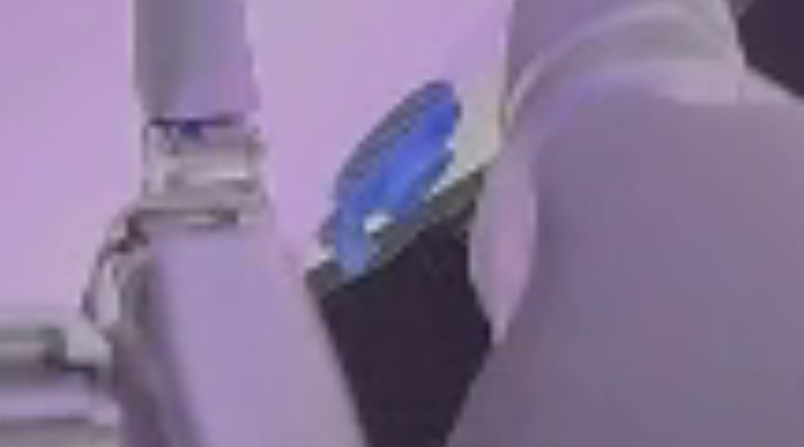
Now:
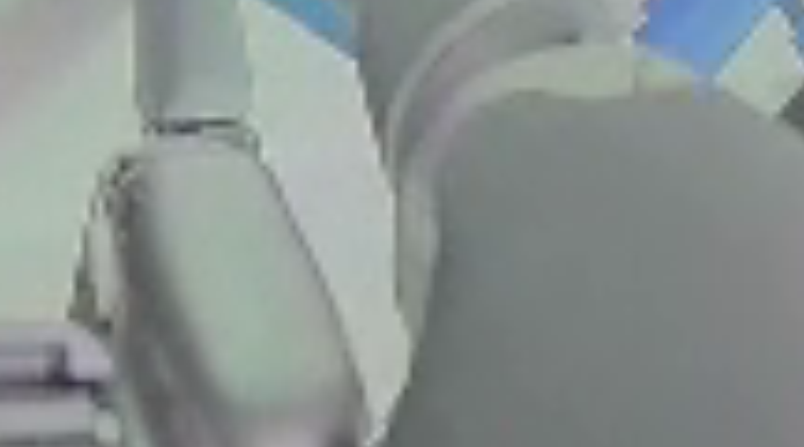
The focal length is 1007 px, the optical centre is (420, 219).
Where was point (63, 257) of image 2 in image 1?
out of view
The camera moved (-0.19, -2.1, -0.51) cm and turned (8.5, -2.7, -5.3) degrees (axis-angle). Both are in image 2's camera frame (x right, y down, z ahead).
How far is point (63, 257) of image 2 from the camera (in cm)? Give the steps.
Match in image 1: out of view, so can't triangulate
Estimated depth ≈ 18.0 cm
